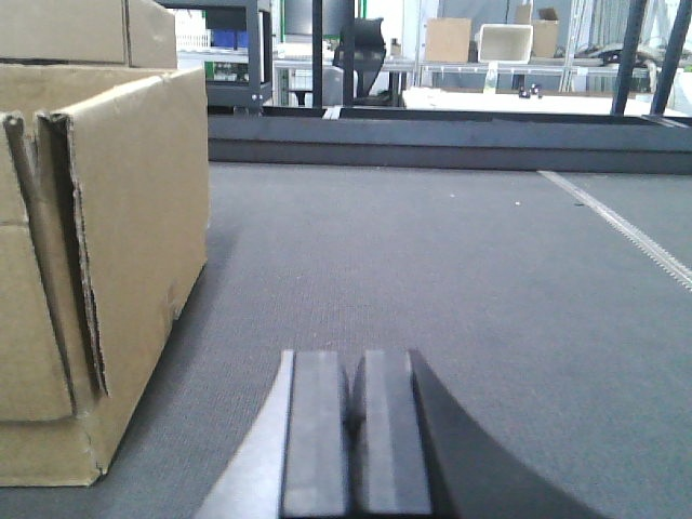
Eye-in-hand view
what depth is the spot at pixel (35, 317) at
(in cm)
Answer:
Its depth is about 24.0 cm.
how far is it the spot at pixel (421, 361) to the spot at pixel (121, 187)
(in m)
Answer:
The distance is about 0.227 m.
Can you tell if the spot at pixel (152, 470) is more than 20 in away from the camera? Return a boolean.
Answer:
false
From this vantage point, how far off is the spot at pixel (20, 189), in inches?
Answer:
Close to 8.6 in.
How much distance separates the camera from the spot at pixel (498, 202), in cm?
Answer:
77.8 cm.
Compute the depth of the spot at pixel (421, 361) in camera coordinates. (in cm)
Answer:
Estimated at 10.6 cm.
